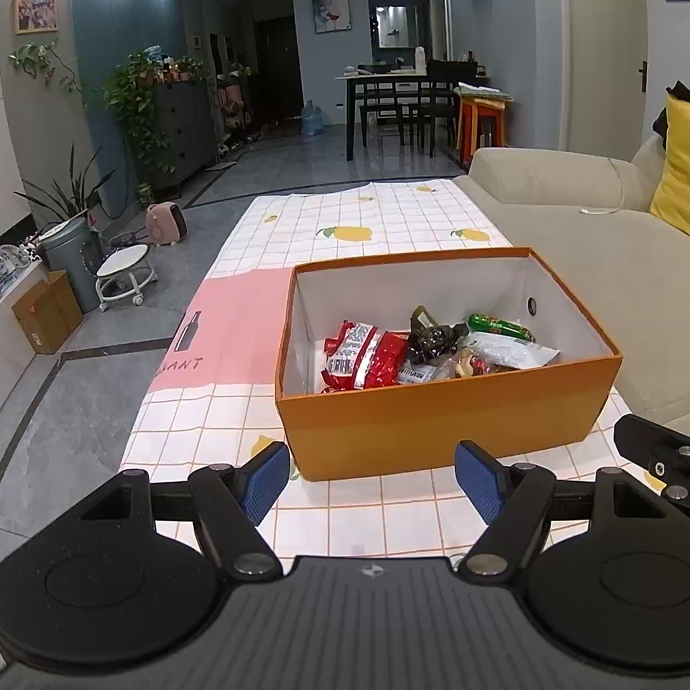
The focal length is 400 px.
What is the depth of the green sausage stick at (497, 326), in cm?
49.6
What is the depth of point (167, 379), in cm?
46.3
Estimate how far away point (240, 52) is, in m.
4.199
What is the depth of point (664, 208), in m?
0.811
